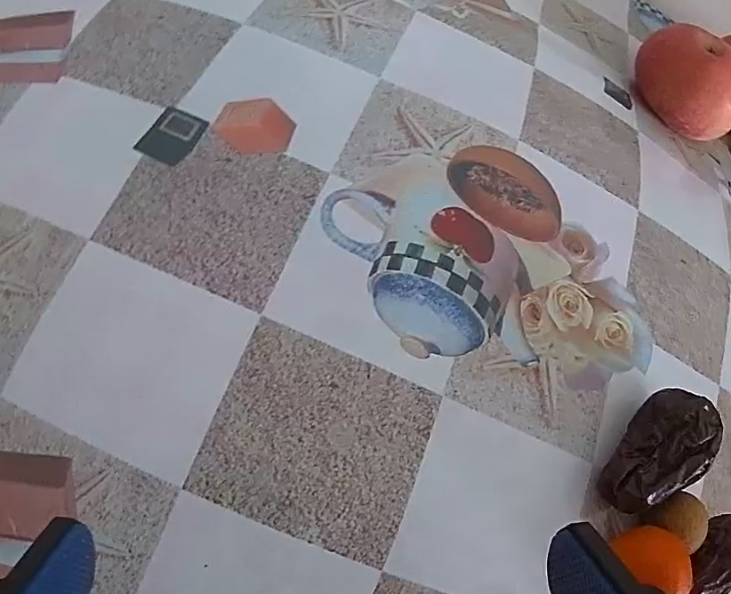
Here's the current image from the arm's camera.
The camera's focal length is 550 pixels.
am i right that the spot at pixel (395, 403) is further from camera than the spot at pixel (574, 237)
nope
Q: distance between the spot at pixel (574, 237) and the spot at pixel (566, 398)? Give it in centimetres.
Around 7.1 centimeters.
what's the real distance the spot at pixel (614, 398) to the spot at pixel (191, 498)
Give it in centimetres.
About 16.0 centimeters.
